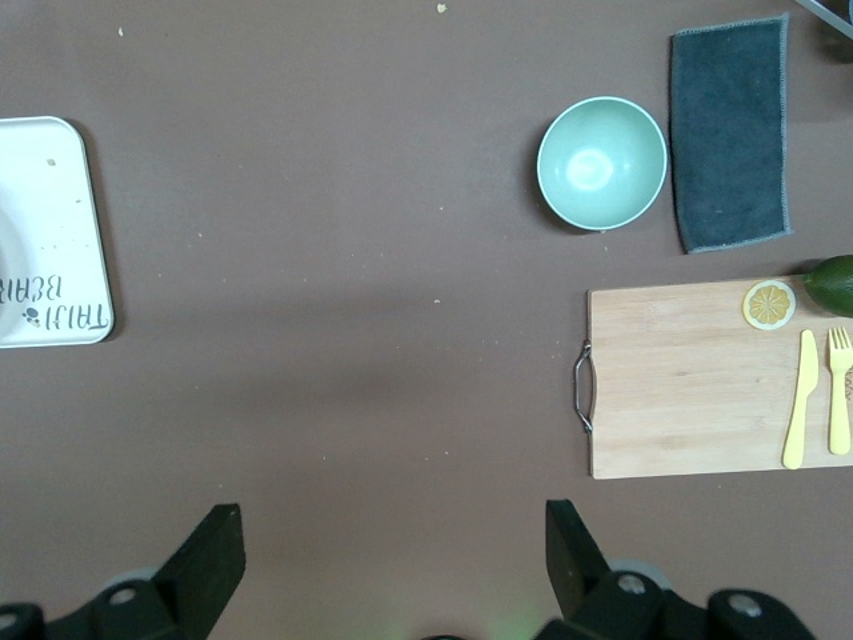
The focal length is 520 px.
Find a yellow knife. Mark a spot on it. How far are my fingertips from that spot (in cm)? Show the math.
Where the fingertips would meet: at (395, 509), depth ≈ 16.4 cm
Yellow knife: at (807, 376), depth ≈ 60.4 cm
Forward = object depth - fingertip depth = 60.4 - 16.4 = 44.0 cm
Right of the fingertips ≈ 45.8 cm
Down from the fingertips ≈ 0.5 cm
Distance = √(forward² + right² + down²) = √(44.0² + 45.8² + 0.5²) = 63.5 cm
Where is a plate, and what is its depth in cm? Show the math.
Pixel: (55, 290)
Edge pixels: (56, 118), (56, 344)
Size in pixels = 344 - 118 = 226 px
Actual size ≈ 27.1 cm
Depth = focal length × actual size / size in pixels = 520 × 27.1 / 226 = 62.4 cm
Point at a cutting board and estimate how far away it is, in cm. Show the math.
Pixel: (695, 386)
Edge pixels: (718, 282), (724, 470)
Size in pixels = √((724 - 718)² + (470 - 282)²) = 188 px
Actual size ≈ 23.4 cm
Depth = focal length × actual size / size in pixels = 520 × 23.4 / 188 = 64.7 cm
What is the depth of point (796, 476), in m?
0.637
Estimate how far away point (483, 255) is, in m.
0.604
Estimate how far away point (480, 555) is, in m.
0.675
